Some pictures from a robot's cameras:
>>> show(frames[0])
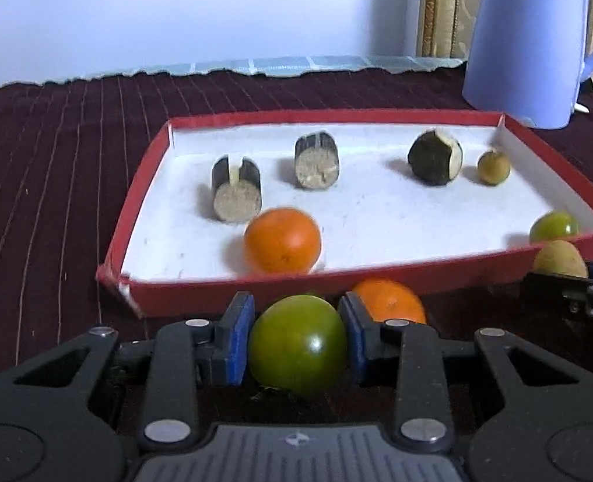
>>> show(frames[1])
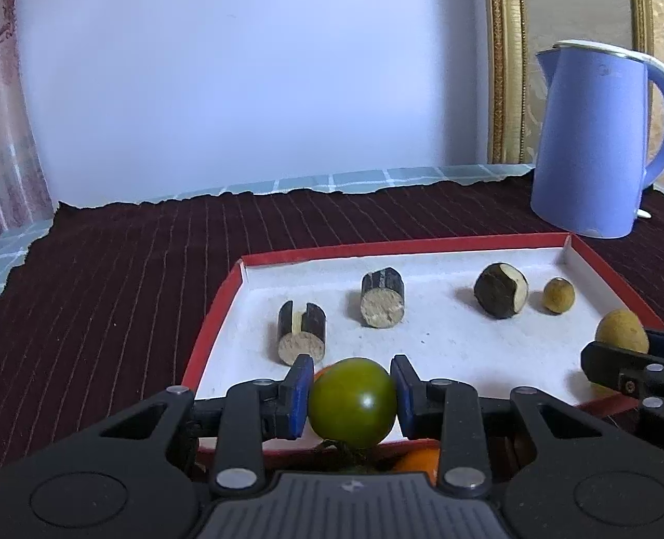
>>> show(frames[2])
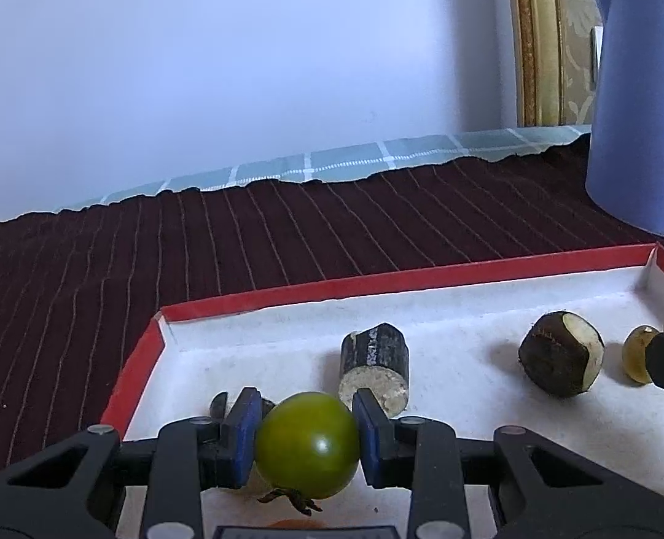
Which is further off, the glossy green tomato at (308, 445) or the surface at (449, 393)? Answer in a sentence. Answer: Of the glossy green tomato at (308, 445) and the surface at (449, 393), the camera is farther from the surface at (449, 393).
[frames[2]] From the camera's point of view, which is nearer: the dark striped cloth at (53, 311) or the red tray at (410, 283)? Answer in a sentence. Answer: Between the dark striped cloth at (53, 311) and the red tray at (410, 283), the one closer to the camera is the red tray.
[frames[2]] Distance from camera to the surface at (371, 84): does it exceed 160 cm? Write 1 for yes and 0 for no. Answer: 0
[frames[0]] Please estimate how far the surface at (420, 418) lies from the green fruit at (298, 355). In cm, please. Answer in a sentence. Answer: From the surface at (420, 418) to the green fruit at (298, 355) it is 5.9 cm.
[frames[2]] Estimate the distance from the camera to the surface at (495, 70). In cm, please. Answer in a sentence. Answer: The surface at (495, 70) is at a depth of 69.3 cm.
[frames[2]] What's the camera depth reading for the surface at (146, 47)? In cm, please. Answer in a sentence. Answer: The distance between the lens and the surface at (146, 47) is 69.1 cm.
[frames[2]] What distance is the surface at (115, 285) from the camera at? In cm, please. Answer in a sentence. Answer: The distance from the camera to the surface at (115, 285) is 34.7 cm.
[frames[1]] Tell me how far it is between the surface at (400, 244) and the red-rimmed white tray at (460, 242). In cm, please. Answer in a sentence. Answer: Measured in 3D, the distance from the surface at (400, 244) to the red-rimmed white tray at (460, 242) is 5.4 cm.
